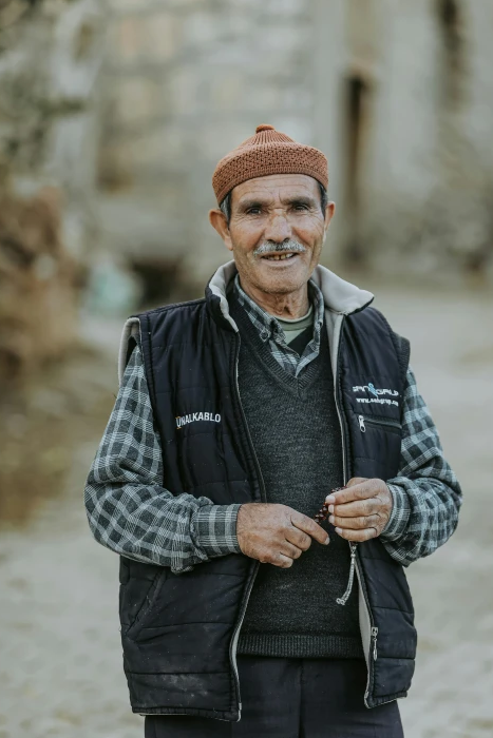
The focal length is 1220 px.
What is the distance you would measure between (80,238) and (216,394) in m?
9.01

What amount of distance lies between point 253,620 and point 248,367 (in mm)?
512

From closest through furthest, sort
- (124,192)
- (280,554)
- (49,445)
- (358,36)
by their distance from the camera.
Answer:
1. (280,554)
2. (49,445)
3. (124,192)
4. (358,36)

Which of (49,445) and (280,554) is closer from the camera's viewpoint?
(280,554)

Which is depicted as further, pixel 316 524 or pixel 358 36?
pixel 358 36

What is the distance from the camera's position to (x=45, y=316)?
9716mm

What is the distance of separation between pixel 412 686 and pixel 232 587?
9.17ft

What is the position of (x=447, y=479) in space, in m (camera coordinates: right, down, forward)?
(0.42, 0.23, 2.57)

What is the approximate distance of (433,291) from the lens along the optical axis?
638 inches

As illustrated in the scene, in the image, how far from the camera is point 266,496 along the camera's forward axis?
2.39m

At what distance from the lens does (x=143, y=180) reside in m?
14.4

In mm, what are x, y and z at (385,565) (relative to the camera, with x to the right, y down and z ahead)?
(280, 395, 2449)

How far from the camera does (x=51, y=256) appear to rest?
982 cm

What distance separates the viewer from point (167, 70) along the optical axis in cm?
1407

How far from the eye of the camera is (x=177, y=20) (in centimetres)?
1388

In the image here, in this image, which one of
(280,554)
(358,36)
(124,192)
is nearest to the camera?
(280,554)

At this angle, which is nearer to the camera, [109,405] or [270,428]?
[270,428]

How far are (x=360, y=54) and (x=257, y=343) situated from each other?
52.7ft

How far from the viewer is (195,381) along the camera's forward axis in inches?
96.4

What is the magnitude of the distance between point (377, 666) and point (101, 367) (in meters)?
7.80

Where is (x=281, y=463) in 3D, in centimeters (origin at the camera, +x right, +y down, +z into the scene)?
(7, 19, 244)

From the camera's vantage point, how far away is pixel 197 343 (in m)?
2.51

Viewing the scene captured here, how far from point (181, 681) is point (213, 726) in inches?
5.2
